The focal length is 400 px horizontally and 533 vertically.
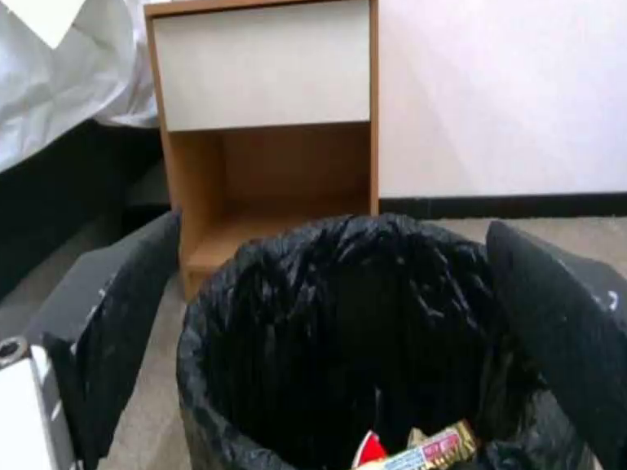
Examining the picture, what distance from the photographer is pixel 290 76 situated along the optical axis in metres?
0.680

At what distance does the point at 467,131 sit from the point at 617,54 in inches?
13.37

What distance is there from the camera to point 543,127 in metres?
0.992

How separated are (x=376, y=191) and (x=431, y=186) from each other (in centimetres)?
38.0

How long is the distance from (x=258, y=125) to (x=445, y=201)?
58.4cm

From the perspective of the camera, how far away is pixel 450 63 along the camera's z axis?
96.3cm

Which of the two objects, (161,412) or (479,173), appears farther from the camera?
(479,173)

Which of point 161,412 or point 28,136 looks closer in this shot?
point 28,136

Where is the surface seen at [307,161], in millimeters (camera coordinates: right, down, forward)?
(-15, -146, 1053)

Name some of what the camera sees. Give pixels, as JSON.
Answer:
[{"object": "crinkly black plastic bag", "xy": [336, 322]}, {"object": "red-and-white snack packet", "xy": [409, 459]}]

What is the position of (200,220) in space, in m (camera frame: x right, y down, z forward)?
(-0.254, -0.025, 0.896)

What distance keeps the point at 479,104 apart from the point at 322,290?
30.04 inches

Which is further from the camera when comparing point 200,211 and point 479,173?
point 479,173

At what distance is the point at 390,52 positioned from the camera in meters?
0.967

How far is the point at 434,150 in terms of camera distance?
103.9 cm

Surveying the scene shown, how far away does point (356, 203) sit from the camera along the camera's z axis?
0.982 metres

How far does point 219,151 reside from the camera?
102.1 centimetres

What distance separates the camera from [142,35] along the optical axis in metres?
0.726
